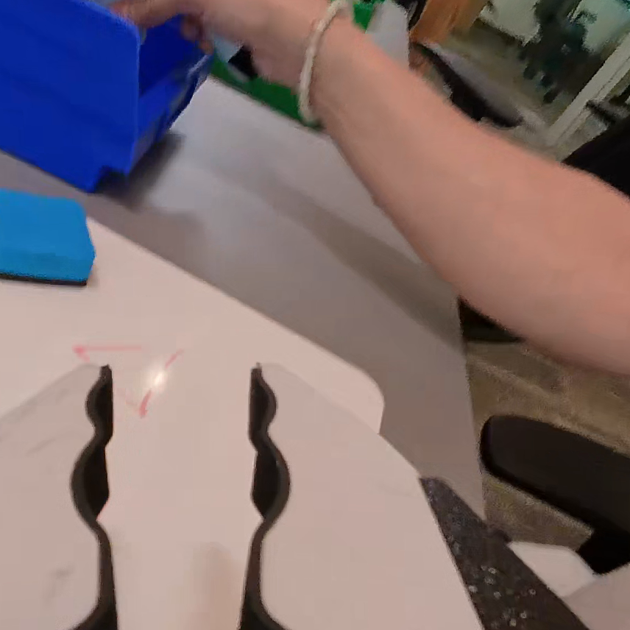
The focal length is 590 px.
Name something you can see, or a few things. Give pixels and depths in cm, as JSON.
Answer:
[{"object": "eraser", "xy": [37, 235], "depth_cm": 27.7}]

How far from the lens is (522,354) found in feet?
7.72

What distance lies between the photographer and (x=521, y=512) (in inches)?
60.80

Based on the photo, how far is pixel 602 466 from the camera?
52.5cm

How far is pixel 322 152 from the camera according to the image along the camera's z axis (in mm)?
605

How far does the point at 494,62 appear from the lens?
18.603ft

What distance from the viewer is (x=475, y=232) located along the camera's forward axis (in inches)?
15.79

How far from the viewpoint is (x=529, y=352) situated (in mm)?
2395
